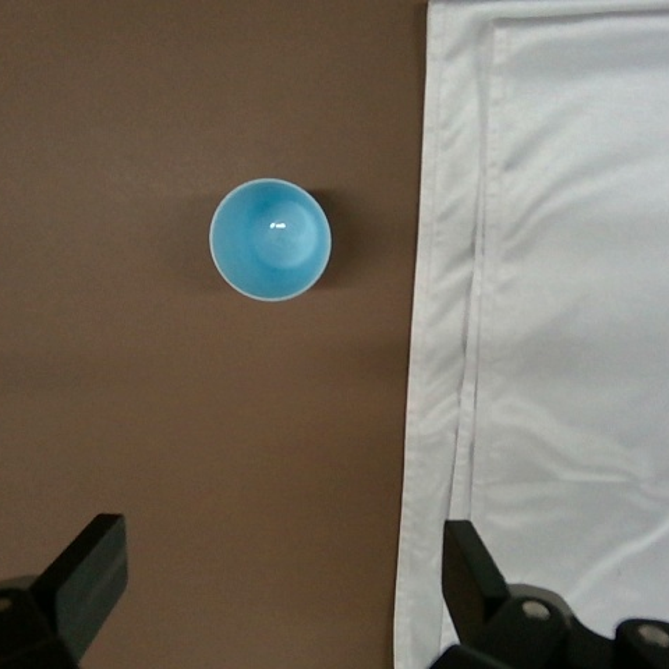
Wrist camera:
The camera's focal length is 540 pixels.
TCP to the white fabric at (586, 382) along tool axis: 27 cm.
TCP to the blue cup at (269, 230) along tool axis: 27 cm.
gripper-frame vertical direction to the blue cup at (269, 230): Up.
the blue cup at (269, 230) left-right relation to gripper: Left.
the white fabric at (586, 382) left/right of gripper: Right.
